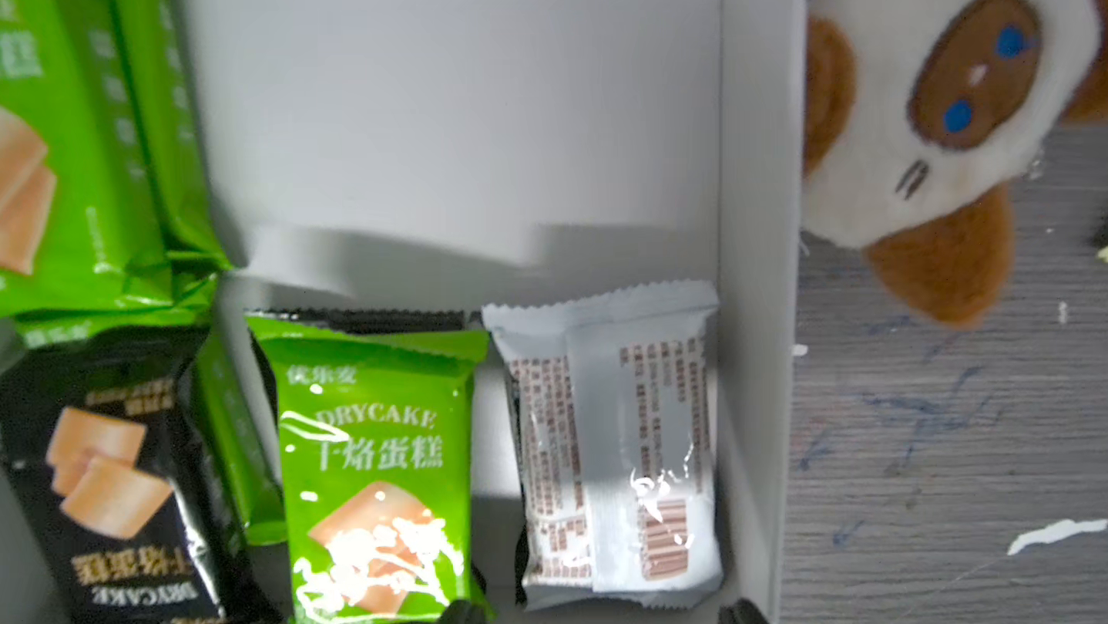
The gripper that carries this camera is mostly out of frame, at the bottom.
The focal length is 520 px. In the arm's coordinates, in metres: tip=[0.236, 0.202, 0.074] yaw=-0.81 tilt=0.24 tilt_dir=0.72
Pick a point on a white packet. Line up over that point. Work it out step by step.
White packet: at (604, 358)
Where the gripper would land: (620, 514)
Offset right in the picture ~ -0.003 m
Offset up in the picture ~ 0.037 m
Picture right, in the arm's axes = (cos(yaw), sin(yaw)) = (cos(-0.81), sin(-0.81)) = (0.689, -0.724)
Picture up, in the arm's axes = (-sin(yaw), cos(yaw)) = (0.724, 0.689)
Move = offset right * picture right + offset up * picture up = -0.003 * (0.689, -0.724) + 0.037 * (0.724, 0.689) = (0.025, 0.028) m
New position = tip + move = (0.236, 0.202) + (0.025, 0.028) = (0.261, 0.230) m
Length of the move = sqrt(0.025**2 + 0.028**2) = 0.038 m
Lined up before moving (within 0.02 m)? 0.038 >= 0.02, so no
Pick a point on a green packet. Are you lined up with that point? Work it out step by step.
Green packet: at (373, 393)
Where the gripper would land: (620, 514)
Offset right in the picture ~ -0.055 m
Offset up in the picture ~ 0.030 m
Picture right, in the arm's axes = (cos(yaw), sin(yaw)) = (cos(-0.81), sin(-0.81)) = (0.689, -0.724)
Picture up, in the arm's axes = (-sin(yaw), cos(yaw)) = (0.724, 0.689)
Move = offset right * picture right + offset up * picture up = -0.055 * (0.689, -0.724) + 0.030 * (0.724, 0.689) = (-0.016, 0.060) m
New position = tip + move = (0.236, 0.202) + (-0.016, 0.060) = (0.220, 0.262) m
Length of the move = sqrt((-0.016)**2 + 0.060**2) = 0.062 m
Lined up (within 0.02 m)? 0.062 >= 0.02, so no
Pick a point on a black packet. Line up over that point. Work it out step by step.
Black packet: at (142, 541)
Where the gripper would land: (620, 514)
Offset right in the picture ~ -0.110 m
Offset up in the picture ~ -0.001 m
Picture right, in the arm's axes = (cos(yaw), sin(yaw)) = (cos(-0.81), sin(-0.81)) = (0.689, -0.724)
Picture up, in the arm's axes = (-sin(yaw), cos(yaw)) = (0.724, 0.689)
Move = offset right * picture right + offset up * picture up = -0.110 * (0.689, -0.724) + (-0.001) * (0.724, 0.689) = (-0.077, 0.079) m
New position = tip + move = (0.236, 0.202) + (-0.077, 0.079) = (0.159, 0.281) m
Length of the move = sqrt((-0.077)**2 + 0.079**2) = 0.110 m
Lined up before moving (within 0.02 m)? 0.110 >= 0.02, so no
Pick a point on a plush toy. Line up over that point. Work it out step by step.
Plush toy: at (974, 33)
Where the gripper would land: (620, 514)
Offset right in the picture ~ 0.068 m
Offset up in the picture ~ 0.100 m
Picture right, in the arm's axes = (cos(yaw), sin(yaw)) = (cos(-0.81), sin(-0.81)) = (0.689, -0.724)
Picture up, in the arm's axes = (-sin(yaw), cos(yaw)) = (0.724, 0.689)
Move = offset right * picture right + offset up * picture up = 0.068 * (0.689, -0.724) + 0.100 * (0.724, 0.689) = (0.119, 0.020) m
New position = tip + move = (0.236, 0.202) + (0.119, 0.020) = (0.355, 0.222) m
Length of the move = sqrt(0.119**2 + 0.020**2) = 0.121 m
Lined up before moving (within 0.02 m)? 0.121 >= 0.02, so no
